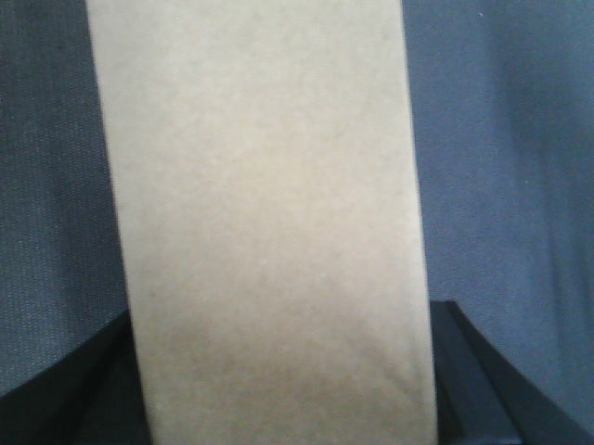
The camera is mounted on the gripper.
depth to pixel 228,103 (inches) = 3
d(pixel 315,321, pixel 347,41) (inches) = 2
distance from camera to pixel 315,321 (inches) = 3
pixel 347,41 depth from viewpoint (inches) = 3
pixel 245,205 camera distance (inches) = 3
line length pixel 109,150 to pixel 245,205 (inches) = 1
